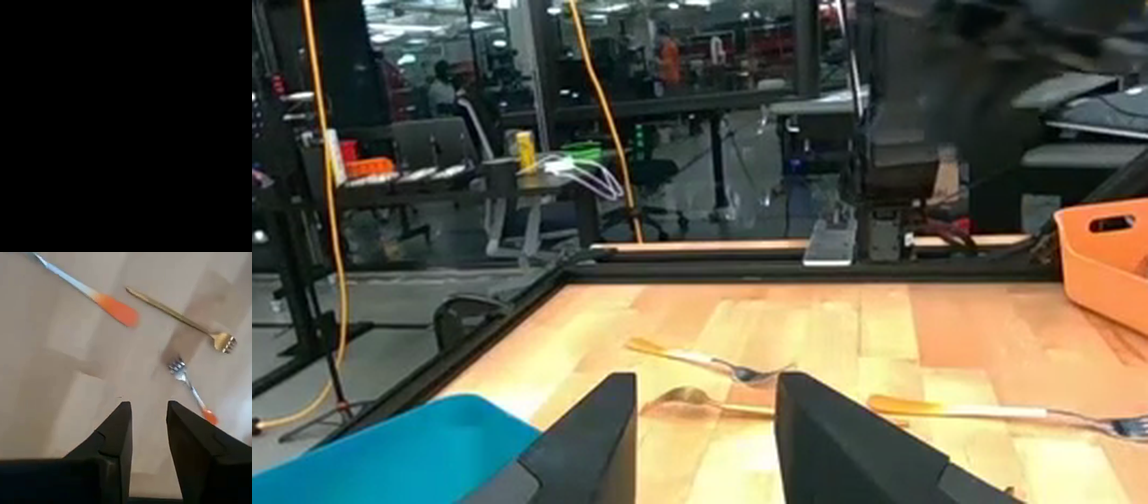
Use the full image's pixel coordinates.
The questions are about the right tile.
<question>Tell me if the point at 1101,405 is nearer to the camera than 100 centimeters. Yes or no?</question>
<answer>Yes.</answer>
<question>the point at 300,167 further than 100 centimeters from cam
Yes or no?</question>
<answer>Yes.</answer>
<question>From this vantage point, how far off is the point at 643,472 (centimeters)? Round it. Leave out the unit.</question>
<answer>43</answer>
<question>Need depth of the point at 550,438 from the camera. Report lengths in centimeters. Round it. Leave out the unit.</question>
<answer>8</answer>
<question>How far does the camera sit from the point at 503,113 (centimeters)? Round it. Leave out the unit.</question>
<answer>355</answer>
